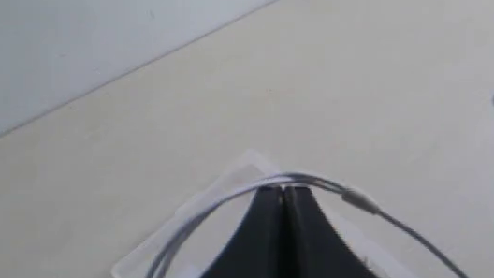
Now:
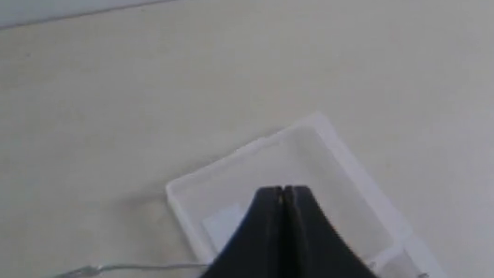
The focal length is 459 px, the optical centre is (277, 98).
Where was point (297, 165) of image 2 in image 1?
[241, 205]
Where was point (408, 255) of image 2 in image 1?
[369, 257]
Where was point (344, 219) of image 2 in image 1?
hidden
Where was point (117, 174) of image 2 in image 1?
[63, 274]
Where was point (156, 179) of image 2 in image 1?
[103, 266]
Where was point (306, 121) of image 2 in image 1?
[242, 160]
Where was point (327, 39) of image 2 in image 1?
[247, 77]
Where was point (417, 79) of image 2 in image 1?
[341, 85]
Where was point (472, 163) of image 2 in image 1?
[413, 146]
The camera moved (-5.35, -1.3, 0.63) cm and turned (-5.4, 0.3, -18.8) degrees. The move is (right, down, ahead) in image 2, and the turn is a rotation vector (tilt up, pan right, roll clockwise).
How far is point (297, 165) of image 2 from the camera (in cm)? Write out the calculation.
Same point in image 1: (241, 205)
Lens distortion: small
Corrected for the turn = (241, 205) rotated by (5.4, -0.3, 18.8) degrees = (214, 144)
Parallax in x = 214 − 297 = -83 px
Pixels from centre = 214 − 277 = -63 px
Depth = (focal length × move right − pixels from centre × move ahead) / parallax = (459 × (-5.35) − (-63) × 0.63) / (-83) = (-2455.65 − (-39.69)) / (-83) = -2415.96 / (-83) = 29.1 cm
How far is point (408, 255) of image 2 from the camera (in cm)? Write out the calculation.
Same point in image 1: (369, 257)
Lens distortion: small
Corrected for the turn = (369, 257) rotated by (5.4, -0.3, 18.8) degrees = (316, 230)
Parallax in x = 316 − 408 = -92 px
Pixels from centre = 316 − 277 = 39 px
Depth = (focal length × move right − pixels from centre × move ahead) / parallax = (459 × (-5.35) − 39 × 0.63) / (-92) = (-2455.65 − 24.57) / (-92) = -2480.22 / (-92) = 27.0 cm
